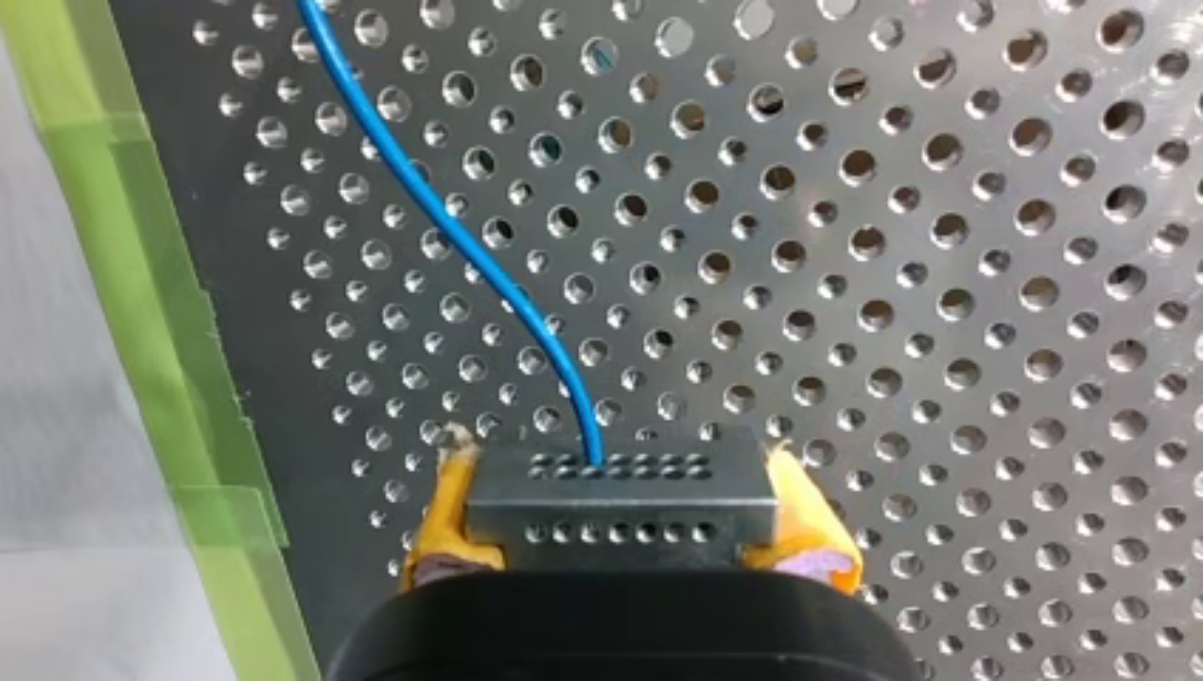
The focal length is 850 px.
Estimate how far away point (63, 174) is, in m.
0.271
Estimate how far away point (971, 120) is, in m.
0.209
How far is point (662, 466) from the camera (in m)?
0.118
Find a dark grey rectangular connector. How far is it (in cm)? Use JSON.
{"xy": [656, 512], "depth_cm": 11.0}
